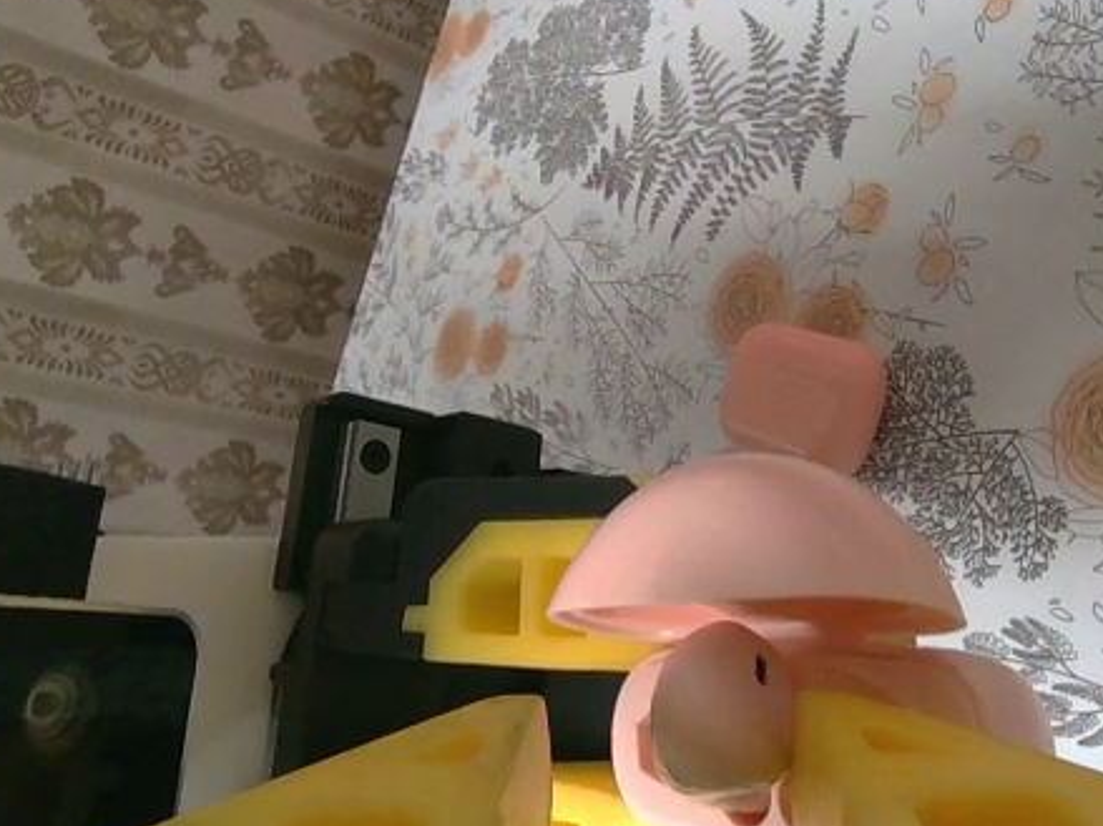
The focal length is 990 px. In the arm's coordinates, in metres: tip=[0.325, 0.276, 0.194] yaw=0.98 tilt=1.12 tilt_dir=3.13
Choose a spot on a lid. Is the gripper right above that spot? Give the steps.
Lid: at (777, 546)
Where the gripper would land: (688, 737)
Error right in the image ≈ 0.015 m
Error up in the image ≈ 0.016 m
Image right, in the arm's axes = (cos(yaw), sin(yaw)) = (cos(0.98), sin(0.98)) = (0.557, 0.830)
Image up, in the arm's axes = (-sin(yaw), cos(yaw)) = (-0.830, 0.557)
Move = error right * image right + error up * image up = 0.015 * (0.557, 0.830) + 0.016 * (-0.830, 0.557) = (-0.005, 0.021) m
New position = tip + move = (0.325, 0.276) + (-0.005, 0.021) = (0.320, 0.297) m
Length of the move = sqrt((-0.005)^2 + 0.021^2) = 0.022 m
Lined up (within 0.02 m)? 0.022 >= 0.02, so no
